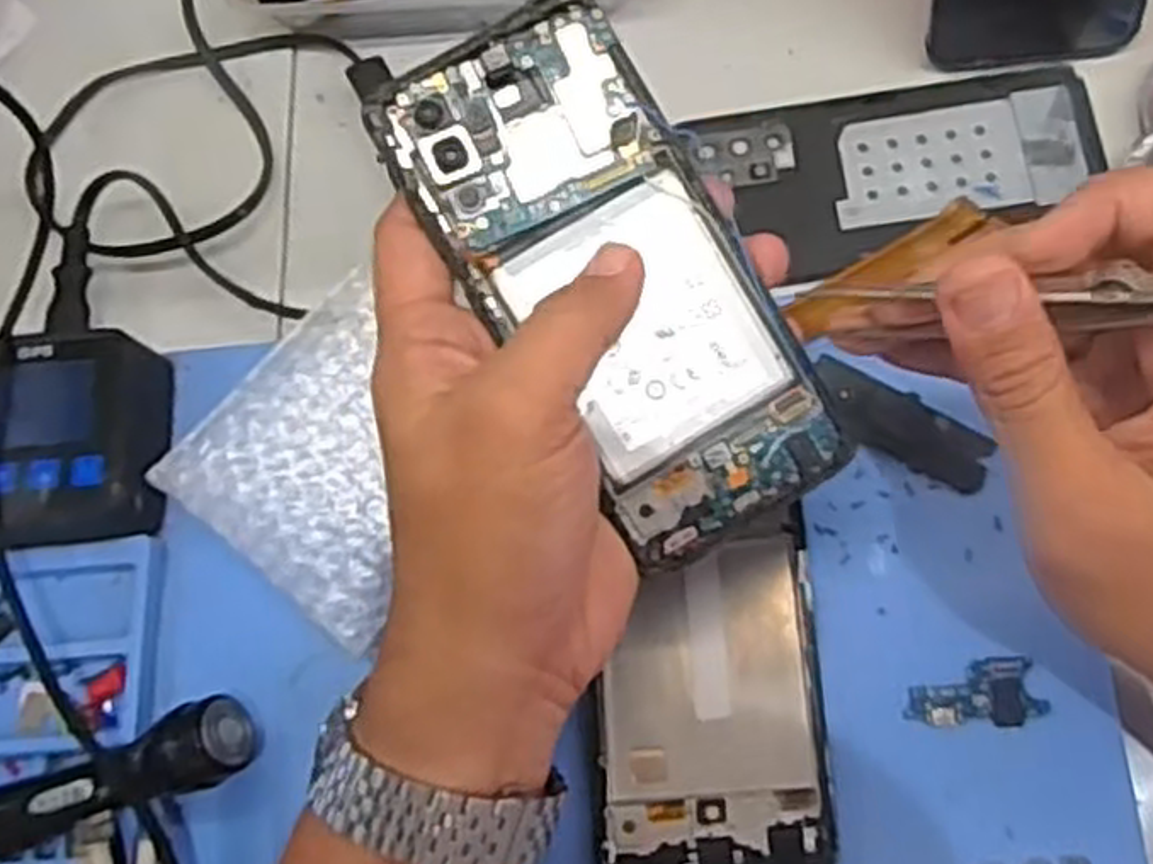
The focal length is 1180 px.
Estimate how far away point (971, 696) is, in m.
0.366
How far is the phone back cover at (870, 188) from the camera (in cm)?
44.2
